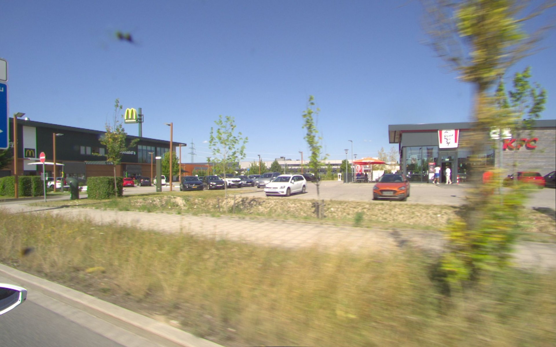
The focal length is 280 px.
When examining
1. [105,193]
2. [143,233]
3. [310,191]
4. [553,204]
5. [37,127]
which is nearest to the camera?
[143,233]

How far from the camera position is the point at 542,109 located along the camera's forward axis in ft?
28.8

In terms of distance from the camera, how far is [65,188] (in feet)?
97.9

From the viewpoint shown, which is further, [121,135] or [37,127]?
[37,127]

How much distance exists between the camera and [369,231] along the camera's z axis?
23.4 feet

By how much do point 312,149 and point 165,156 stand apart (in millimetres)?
33285

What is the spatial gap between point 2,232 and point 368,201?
48.5 feet

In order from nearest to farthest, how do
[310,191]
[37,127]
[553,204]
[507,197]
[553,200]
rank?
[507,197] < [553,204] < [553,200] < [310,191] < [37,127]

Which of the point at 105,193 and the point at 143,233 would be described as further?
the point at 105,193

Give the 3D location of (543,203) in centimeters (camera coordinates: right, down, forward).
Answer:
(1334, 121, 1430)

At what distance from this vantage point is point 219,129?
15334 millimetres

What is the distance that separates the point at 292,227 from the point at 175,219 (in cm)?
432

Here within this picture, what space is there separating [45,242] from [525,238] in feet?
31.7

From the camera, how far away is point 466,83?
107 inches

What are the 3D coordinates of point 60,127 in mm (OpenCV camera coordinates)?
(-34124, -7747, 44617)

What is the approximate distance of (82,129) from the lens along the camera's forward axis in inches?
1885

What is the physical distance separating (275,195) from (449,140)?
21757mm

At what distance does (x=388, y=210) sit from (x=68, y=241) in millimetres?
12936

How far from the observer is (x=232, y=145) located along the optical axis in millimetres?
15041

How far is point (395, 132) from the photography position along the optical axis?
3382cm

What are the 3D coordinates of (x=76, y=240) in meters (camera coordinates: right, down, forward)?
(-4.56, 1.35, 6.43)

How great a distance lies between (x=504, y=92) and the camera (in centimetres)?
254

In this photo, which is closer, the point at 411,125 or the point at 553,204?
the point at 553,204
